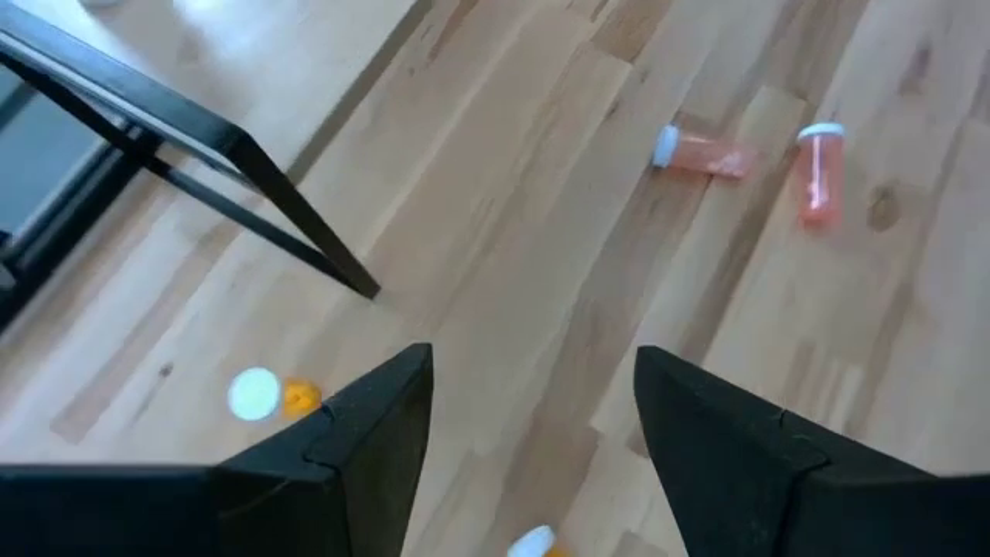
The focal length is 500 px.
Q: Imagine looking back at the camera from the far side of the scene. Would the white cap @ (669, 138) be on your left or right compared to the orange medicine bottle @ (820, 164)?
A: right
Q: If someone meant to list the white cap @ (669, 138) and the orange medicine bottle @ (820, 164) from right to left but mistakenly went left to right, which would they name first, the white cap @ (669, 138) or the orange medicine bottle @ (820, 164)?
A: the white cap
